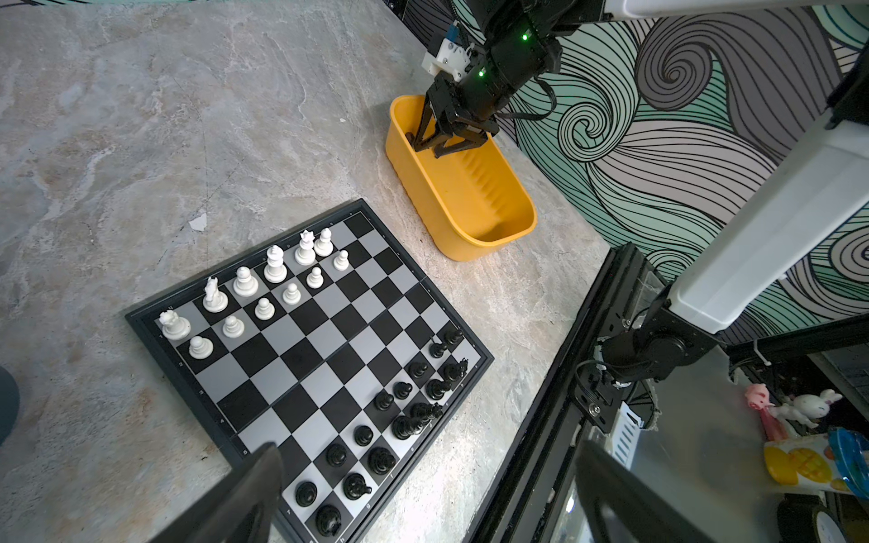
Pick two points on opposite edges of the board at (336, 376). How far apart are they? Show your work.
Physical span ≈ 24.8 cm
Opposite edges: (245, 253), (408, 473)
Span in the image = sqrt((408 - 245)^2 + (473 - 253)^2) = 274 px
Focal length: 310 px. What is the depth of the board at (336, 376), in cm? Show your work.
Distance = focal length * physical span / span in the image = 310 * 24.8 / 274 = 28.1 cm
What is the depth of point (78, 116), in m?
0.311
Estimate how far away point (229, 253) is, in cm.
31.5
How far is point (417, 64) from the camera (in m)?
0.615
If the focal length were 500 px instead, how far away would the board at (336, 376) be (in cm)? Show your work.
Distance = focal length * physical span / span in the image = 500 * 24.8 / 274 = 45.3 cm
